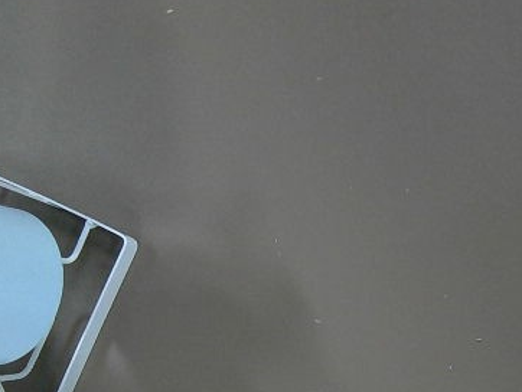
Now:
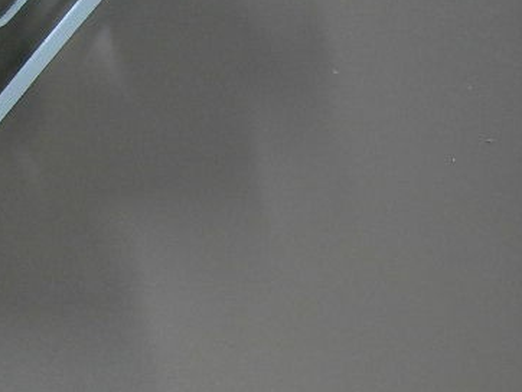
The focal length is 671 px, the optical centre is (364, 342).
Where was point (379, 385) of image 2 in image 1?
out of view
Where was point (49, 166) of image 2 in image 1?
out of view
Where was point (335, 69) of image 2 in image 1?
[317, 319]
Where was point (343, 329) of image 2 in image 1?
out of view
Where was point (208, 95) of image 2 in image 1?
[212, 376]
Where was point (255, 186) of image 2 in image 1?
out of view
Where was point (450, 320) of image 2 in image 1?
out of view
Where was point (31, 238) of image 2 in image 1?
out of view
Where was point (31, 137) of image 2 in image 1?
out of view
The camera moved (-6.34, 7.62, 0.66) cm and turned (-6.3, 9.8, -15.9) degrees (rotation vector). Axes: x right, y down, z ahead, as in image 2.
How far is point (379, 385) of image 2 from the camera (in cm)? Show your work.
Same point in image 1: out of view, so can't triangulate
Estimated depth ~ 37.0 cm
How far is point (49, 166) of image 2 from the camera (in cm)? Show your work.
Same point in image 1: out of view, so can't triangulate
Estimated depth ~ 35.5 cm
